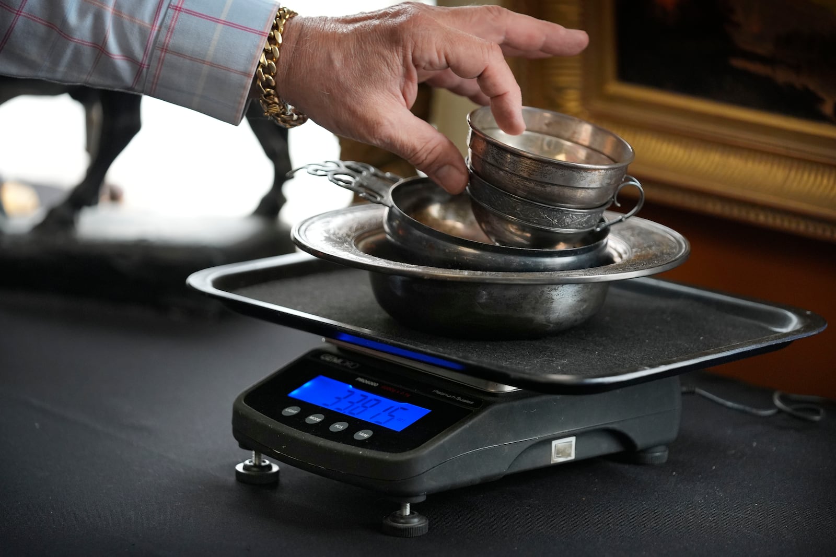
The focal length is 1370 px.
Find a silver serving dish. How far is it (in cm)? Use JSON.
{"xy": [486, 289], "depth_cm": 76.3}
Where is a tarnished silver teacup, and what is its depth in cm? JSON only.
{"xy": [549, 158], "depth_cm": 75.4}
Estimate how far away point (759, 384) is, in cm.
105.5
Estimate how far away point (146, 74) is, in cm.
82.9
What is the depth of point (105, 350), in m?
1.059
